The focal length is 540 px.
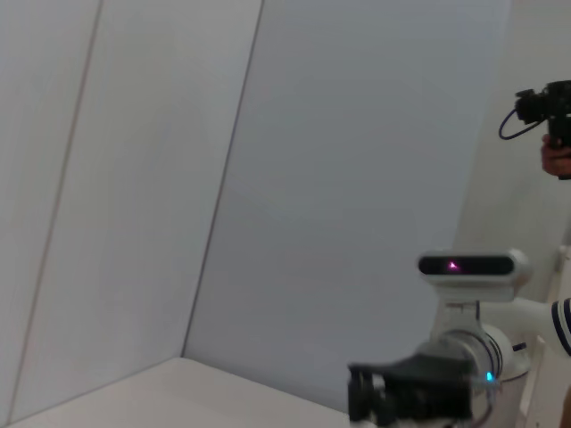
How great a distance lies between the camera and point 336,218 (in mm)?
899

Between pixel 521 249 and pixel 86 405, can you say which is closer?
pixel 86 405

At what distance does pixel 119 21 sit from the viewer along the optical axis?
593 millimetres

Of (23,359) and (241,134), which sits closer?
(23,359)

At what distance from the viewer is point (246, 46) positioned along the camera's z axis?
0.919m

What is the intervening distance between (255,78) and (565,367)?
1437 millimetres

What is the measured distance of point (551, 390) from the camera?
1757 mm

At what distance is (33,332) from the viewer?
570 millimetres

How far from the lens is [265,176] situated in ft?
3.043

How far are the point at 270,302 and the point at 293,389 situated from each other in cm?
14.5

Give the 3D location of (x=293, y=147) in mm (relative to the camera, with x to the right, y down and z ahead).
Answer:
(23, -117, 920)

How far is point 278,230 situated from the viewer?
0.919m

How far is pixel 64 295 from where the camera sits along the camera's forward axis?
0.606 m

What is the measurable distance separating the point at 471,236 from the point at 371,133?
120.7cm

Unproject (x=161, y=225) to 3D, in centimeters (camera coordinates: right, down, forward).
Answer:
(-16.8, 1.2, 77.7)

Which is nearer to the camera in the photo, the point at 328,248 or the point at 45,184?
the point at 45,184

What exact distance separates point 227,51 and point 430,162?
14.42 inches

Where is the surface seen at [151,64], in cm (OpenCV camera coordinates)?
(-15.6, -18.6, 66.6)

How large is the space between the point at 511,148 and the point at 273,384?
1.445 metres

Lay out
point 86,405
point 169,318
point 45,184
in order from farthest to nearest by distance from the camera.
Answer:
point 169,318 → point 86,405 → point 45,184

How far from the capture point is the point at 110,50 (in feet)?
1.931

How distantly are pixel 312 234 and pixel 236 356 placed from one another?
0.803ft

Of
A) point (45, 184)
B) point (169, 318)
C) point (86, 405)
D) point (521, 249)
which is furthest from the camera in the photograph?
point (521, 249)
